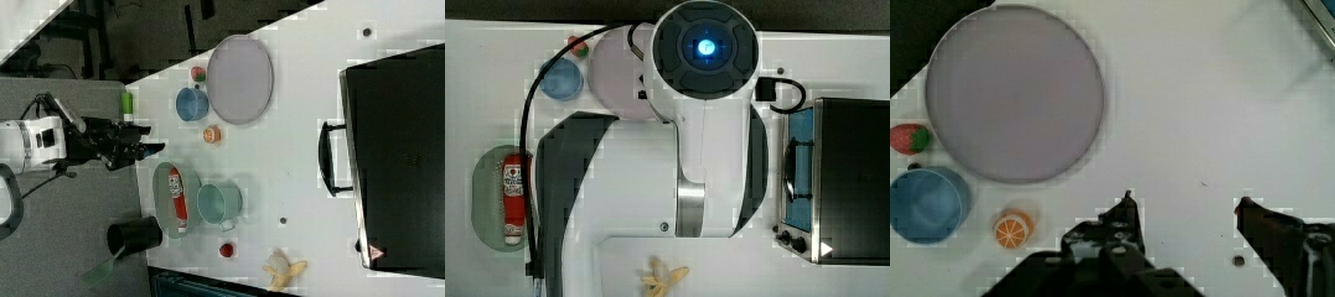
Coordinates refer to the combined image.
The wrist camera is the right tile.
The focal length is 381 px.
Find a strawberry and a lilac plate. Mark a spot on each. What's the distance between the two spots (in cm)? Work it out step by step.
Strawberry: pixel (906, 137), depth ≈ 49.9 cm
Lilac plate: pixel (1015, 93), depth ≈ 53.0 cm
Offset in the image plane ≈ 14.7 cm
Depth offset = 53.0 - 49.9 = 3.1 cm
Distance = sqrt(offset in the image plane^2 + depth offset^2) = sqrt(14.7^2 + 3.1^2) = 15.0 cm
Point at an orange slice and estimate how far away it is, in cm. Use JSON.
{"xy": [1012, 228], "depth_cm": 50.3}
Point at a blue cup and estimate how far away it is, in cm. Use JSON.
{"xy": [925, 204], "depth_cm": 52.2}
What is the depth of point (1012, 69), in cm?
53.0
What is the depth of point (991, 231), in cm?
53.0
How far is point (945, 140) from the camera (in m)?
0.523
